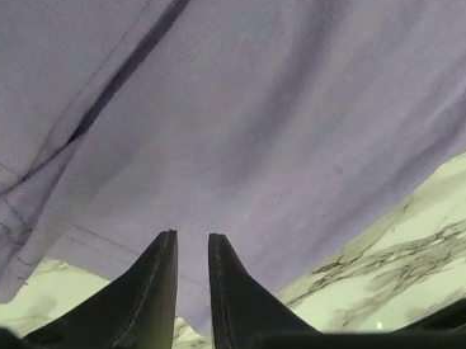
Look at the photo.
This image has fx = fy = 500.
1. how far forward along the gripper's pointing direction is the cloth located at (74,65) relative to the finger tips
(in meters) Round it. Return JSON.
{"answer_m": 0.03}
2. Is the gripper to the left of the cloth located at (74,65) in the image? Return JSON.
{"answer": false}
